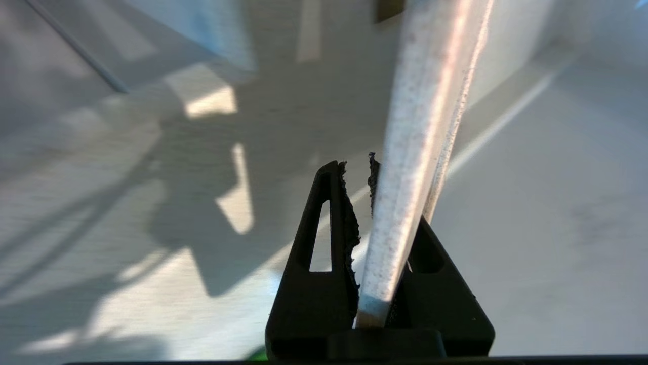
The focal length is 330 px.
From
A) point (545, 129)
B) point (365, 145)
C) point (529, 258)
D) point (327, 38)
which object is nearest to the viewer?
point (327, 38)

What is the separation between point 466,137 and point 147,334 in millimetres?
377

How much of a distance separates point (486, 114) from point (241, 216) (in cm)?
34.8

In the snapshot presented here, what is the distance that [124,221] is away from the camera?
17.5 centimetres

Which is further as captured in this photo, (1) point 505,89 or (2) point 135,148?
(1) point 505,89

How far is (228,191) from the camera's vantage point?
209mm

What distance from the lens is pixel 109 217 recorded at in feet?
0.552

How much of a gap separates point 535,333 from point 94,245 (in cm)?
36.8

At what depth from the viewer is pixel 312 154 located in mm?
242

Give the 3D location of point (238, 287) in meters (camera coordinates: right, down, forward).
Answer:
(-0.071, 0.087, 0.271)

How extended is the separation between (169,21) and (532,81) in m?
0.506

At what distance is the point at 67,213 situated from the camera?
154 mm

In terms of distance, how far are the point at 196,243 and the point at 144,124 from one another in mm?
90

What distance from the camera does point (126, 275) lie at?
195 millimetres

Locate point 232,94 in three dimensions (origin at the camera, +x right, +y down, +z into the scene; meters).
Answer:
(-0.049, -0.046, 0.173)

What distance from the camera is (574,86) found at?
1.618ft

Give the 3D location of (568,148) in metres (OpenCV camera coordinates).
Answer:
(0.318, -0.044, 0.424)

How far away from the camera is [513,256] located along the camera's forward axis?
13.66 inches

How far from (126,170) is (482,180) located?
364mm

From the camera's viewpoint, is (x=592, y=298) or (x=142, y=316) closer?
(x=142, y=316)

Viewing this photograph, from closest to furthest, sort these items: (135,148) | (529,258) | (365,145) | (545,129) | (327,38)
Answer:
(135,148) < (327,38) < (365,145) < (529,258) < (545,129)

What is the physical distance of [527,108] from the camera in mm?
458

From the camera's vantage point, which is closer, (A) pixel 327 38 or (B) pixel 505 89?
(A) pixel 327 38
